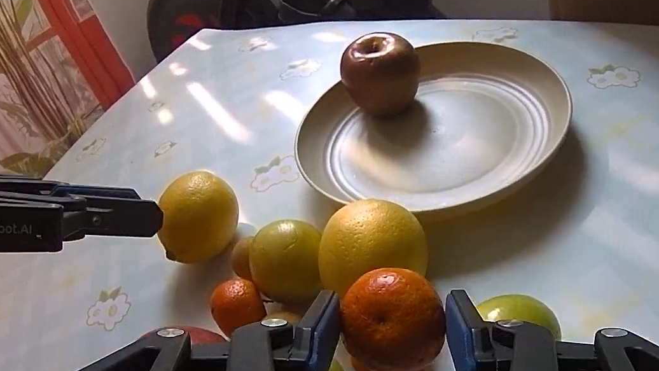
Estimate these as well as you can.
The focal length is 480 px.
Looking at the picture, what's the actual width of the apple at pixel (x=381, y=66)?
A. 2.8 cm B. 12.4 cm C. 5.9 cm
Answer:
C
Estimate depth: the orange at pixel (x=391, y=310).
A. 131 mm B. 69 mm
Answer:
A
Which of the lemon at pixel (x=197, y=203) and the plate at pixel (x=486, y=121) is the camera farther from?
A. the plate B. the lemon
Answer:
A
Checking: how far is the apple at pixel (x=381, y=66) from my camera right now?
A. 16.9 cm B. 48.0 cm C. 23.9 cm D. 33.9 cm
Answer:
D
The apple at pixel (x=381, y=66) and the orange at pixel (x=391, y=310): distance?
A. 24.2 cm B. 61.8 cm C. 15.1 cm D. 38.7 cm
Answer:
A
